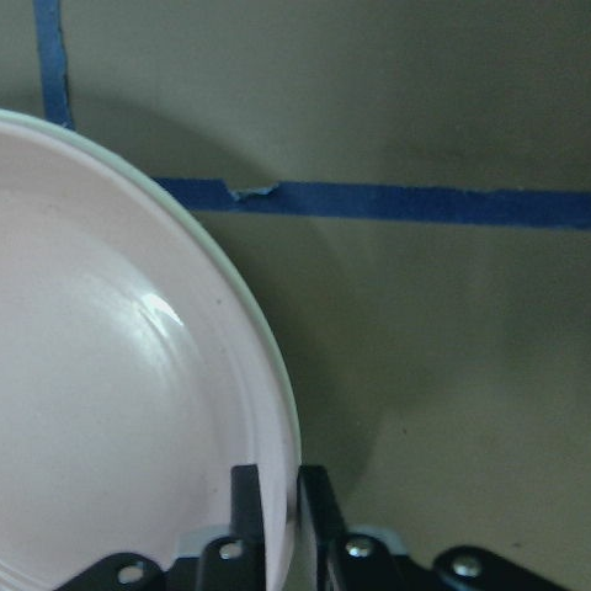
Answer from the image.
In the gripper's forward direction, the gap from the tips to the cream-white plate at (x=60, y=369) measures 4.3 centimetres.
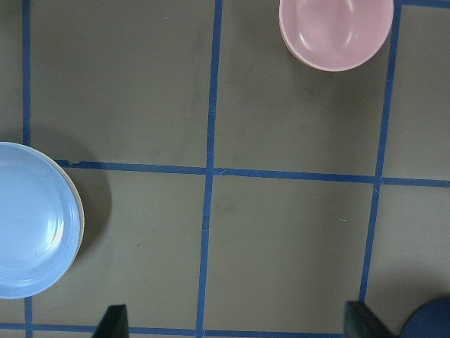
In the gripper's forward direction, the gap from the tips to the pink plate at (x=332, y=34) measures 32.6 centimetres.
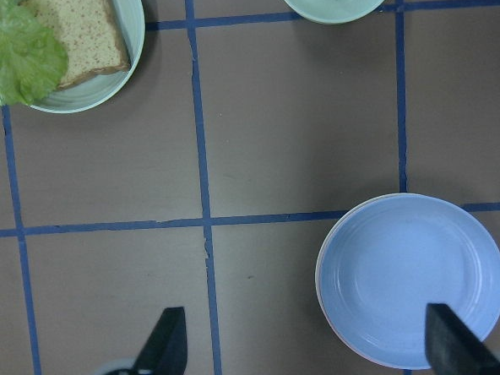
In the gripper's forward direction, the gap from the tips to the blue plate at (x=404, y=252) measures 31.0 centimetres.
